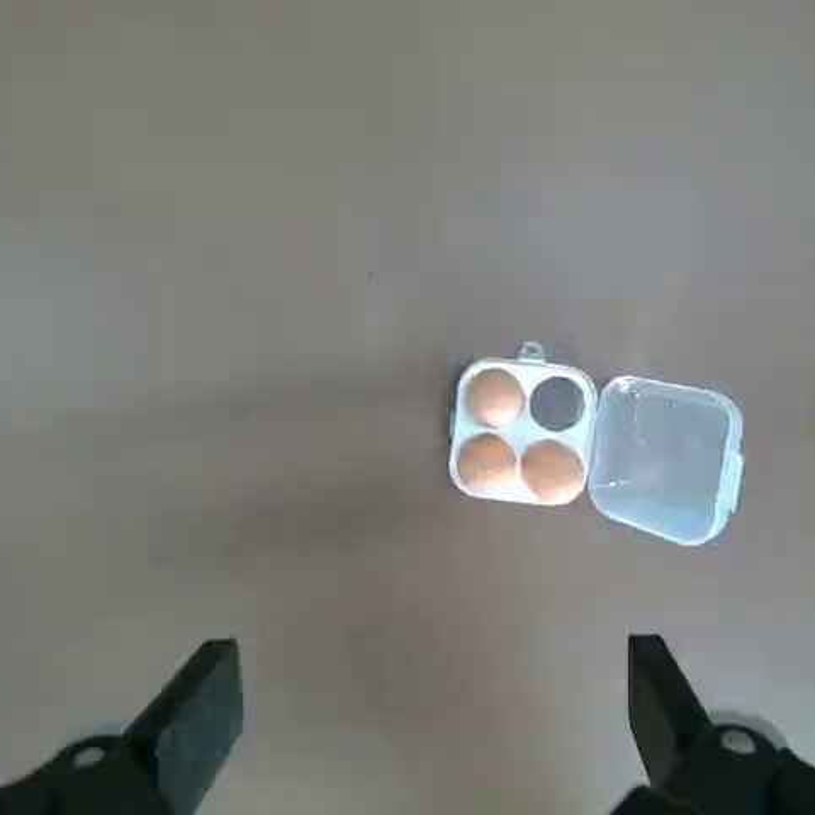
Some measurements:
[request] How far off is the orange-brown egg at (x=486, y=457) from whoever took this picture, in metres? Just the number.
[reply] 0.467
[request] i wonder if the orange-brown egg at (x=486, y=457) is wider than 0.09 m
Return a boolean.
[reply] false
